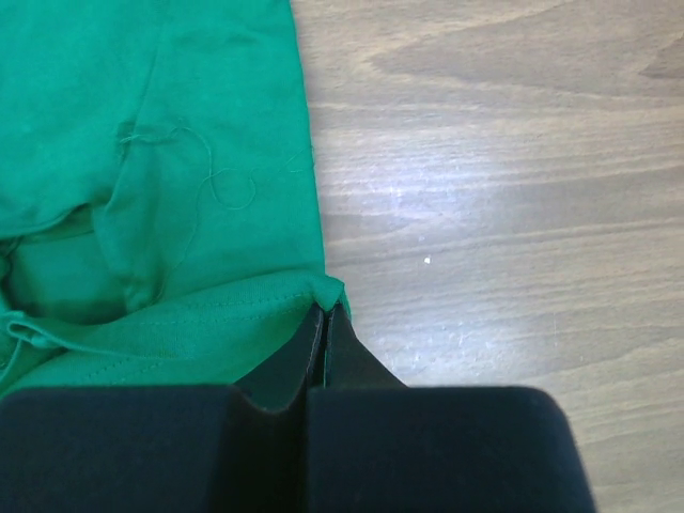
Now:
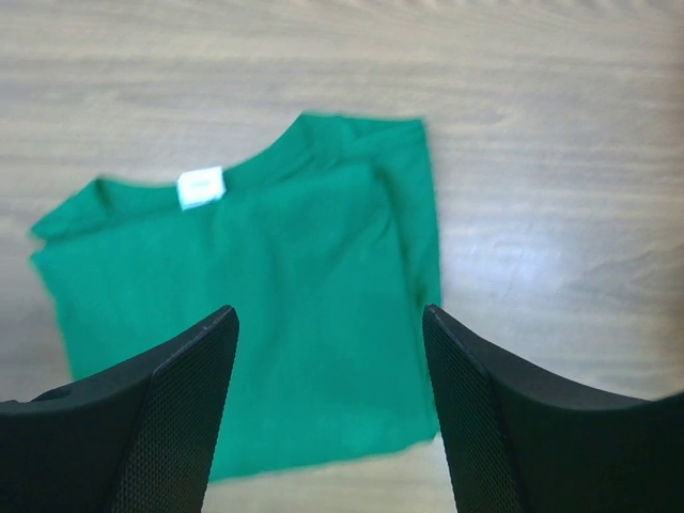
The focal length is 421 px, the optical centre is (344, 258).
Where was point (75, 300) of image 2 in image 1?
out of view
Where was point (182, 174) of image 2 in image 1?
out of view
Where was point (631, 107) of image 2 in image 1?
out of view
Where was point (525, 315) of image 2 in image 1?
[598, 123]
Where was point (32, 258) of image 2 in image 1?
out of view
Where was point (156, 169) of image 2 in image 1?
out of view
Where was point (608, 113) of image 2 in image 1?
out of view
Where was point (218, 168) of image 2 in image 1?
out of view
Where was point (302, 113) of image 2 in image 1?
out of view
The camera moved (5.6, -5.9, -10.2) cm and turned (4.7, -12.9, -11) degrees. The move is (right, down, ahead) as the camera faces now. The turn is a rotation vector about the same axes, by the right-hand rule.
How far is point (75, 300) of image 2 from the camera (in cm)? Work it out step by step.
Match in image 1: out of view, so can't triangulate
Depth ~ 27.6 cm
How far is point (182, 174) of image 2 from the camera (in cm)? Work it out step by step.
Match in image 1: out of view, so can't triangulate
Depth ~ 29.9 cm
